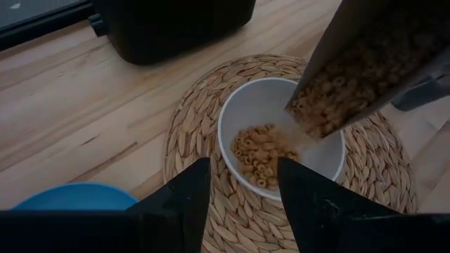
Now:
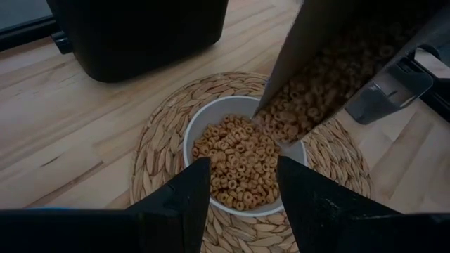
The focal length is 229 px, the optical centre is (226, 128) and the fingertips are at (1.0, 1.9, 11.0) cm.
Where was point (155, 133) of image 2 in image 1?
[186, 116]
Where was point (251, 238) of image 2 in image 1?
[282, 223]
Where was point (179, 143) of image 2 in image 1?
[210, 125]
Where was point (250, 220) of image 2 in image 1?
[280, 205]
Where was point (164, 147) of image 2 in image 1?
[195, 129]
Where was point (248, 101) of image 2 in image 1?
[283, 83]
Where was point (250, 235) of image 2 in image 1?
[281, 219]
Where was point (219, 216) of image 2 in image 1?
[250, 200]
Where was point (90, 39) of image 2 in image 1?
[125, 20]
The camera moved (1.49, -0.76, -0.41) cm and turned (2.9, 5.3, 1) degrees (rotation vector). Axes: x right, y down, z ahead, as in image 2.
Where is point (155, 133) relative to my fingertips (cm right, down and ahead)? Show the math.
In image 1: (186, 116)
Lens distortion: small
Corrected for the turn = (186, 116) rotated by (-2.9, -5.3, -1) degrees = (164, 128)
Shift in x = 164 - 155 = 9 px, too small to triangulate
Depth: about 33.0 cm
Right of the camera = (x - centre x) * depth / focal length = (155 - 226) * 33.0 / 229 = -10.2 cm
Down from the camera = (y - centre y) * depth / focal length = (133 - 128) * 33.0 / 229 = 0.7 cm
Offset = (right, down, depth) - fingertips = (-10.2, 0.7, 33.0) - (1.0, 1.9, 11.0) = (-11.2, -1.2, 22.0) cm
Would closing now pinch that exact spot? no
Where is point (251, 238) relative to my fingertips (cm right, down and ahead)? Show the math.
In image 1: (282, 223)
Lens distortion: small
Corrected for the turn = (282, 223) rotated by (-2.9, -5.3, -1) degrees = (263, 234)
Shift in x = 263 - 251 = 12 px
Pixels from centre = 263 - 226 = 37 px
Depth = (focal length * move right - pixels from centre * move ahead) / shift = (229 * 1.49 - 37 * (-0.41)) / 12 = (341.21 - (-15.17)) / 12 = 356.38 / 12 = 29.7 cm
Right of the camera = (x - centre x) * depth / focal length = (251 - 226) * 29.7 / 229 = 3.2 cm
Down from the camera = (y - centre y) * depth / focal length = (238 - 128) * 29.7 / 229 = 14.3 cm
Offset = (right, down, depth) - fingertips = (3.2, 14.3, 29.7) - (1.0, 1.9, 11.0) = (2.2, 12.4, 18.7) cm
Would closing now pinch that exact spot? no
